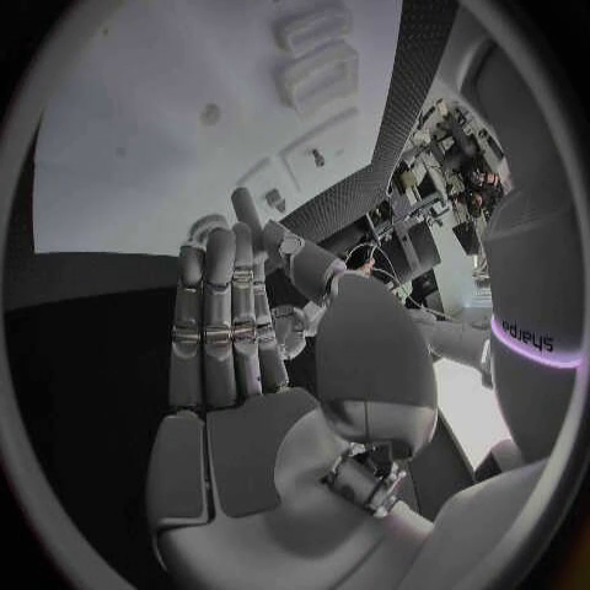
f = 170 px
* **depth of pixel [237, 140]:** 138 mm
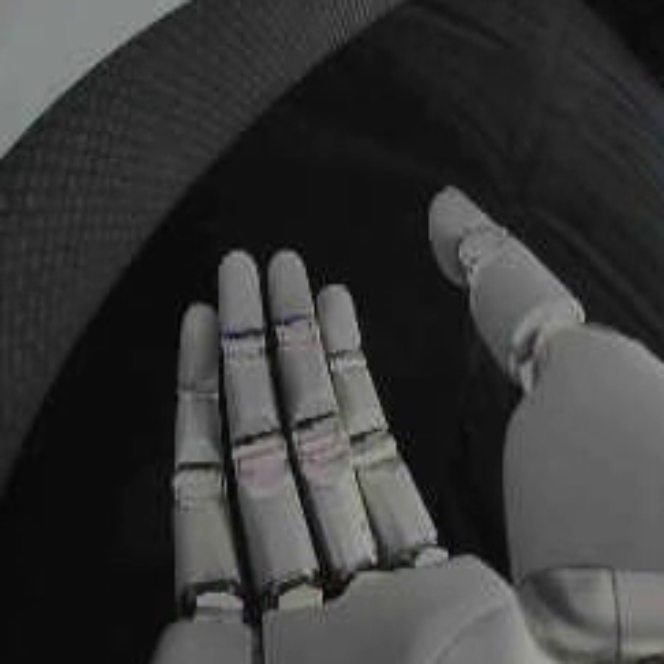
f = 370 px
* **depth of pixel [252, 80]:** 297 mm
